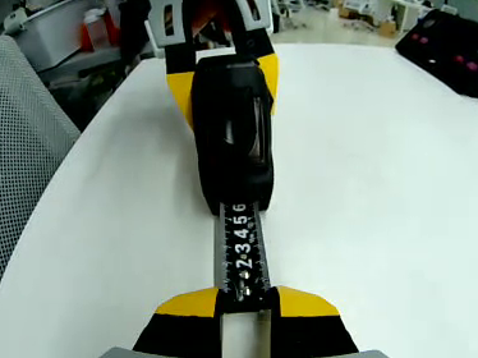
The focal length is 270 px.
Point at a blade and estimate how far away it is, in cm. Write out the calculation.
Pixel: (242, 275)
Edge pixels: (216, 257), (265, 257)
Apparent span = 265 - 216 = 49 px
True span ≈ 2.4 cm
Distance from the camera = focal length × true span / apparent span = 270 × 2.4 / 49 = 13.2 cm
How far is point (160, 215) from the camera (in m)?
0.168
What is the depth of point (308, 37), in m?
2.803
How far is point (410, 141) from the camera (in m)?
0.223
